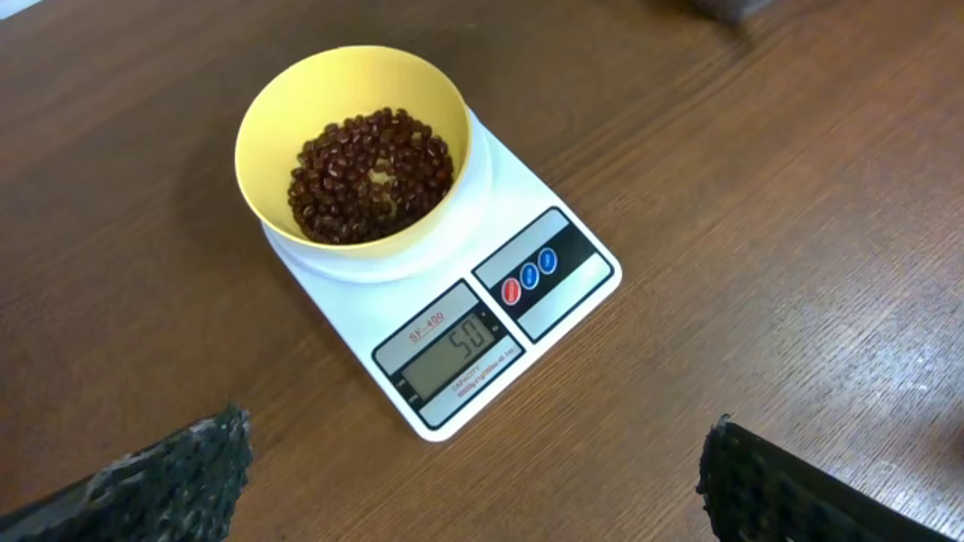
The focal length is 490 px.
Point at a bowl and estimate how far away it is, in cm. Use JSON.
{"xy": [363, 250], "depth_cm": 23.5}
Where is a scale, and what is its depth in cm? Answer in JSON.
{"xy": [520, 279], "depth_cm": 28.7}
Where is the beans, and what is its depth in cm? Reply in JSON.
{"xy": [369, 169], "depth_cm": 28.3}
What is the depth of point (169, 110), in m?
0.36
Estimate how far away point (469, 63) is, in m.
0.37
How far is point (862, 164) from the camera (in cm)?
33.5
